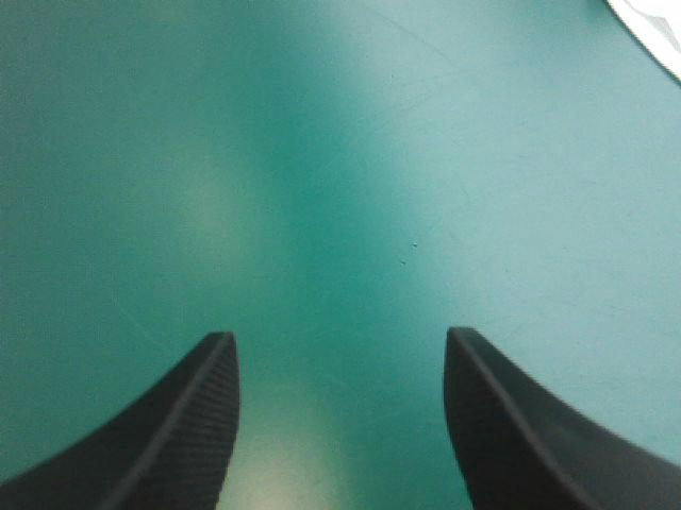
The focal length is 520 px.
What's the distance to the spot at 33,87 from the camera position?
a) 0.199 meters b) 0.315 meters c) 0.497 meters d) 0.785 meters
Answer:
c
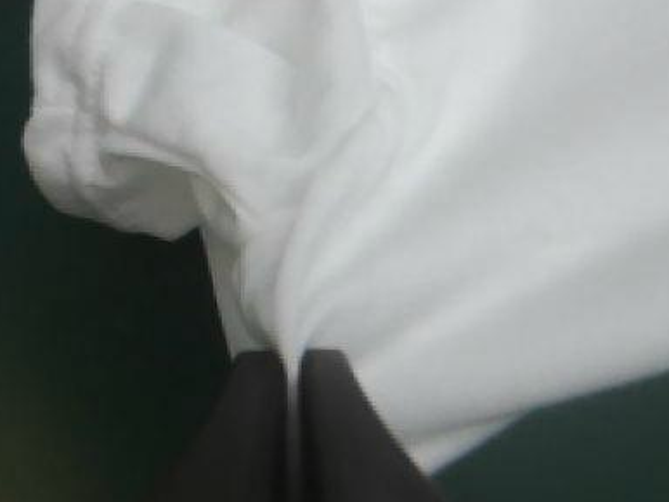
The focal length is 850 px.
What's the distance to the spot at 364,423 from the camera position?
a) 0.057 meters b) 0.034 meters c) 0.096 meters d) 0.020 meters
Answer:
c
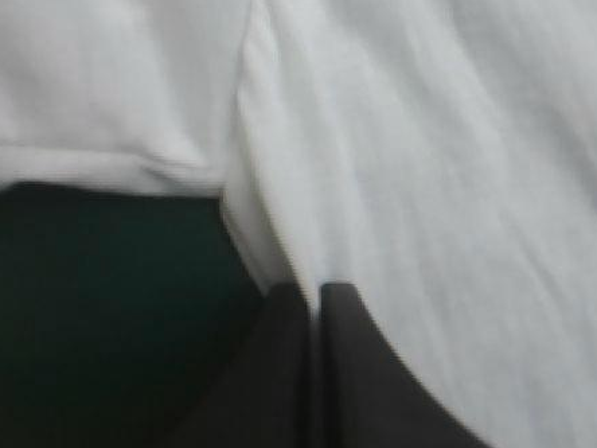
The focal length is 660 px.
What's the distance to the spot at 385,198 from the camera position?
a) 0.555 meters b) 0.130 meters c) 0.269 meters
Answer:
b
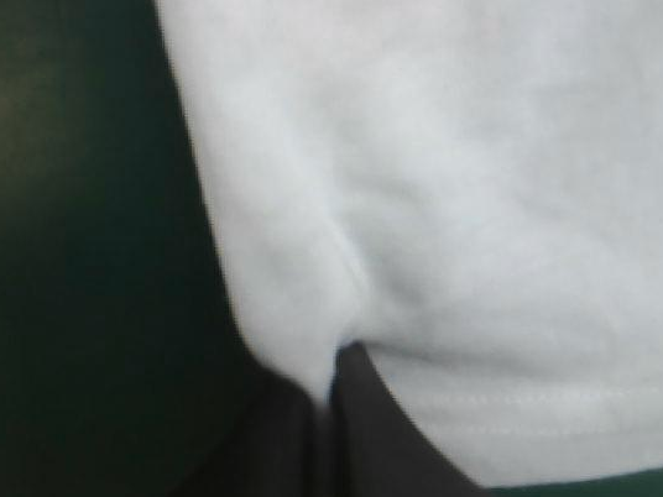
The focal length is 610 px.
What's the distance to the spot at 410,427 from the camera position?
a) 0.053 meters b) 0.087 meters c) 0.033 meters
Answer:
b
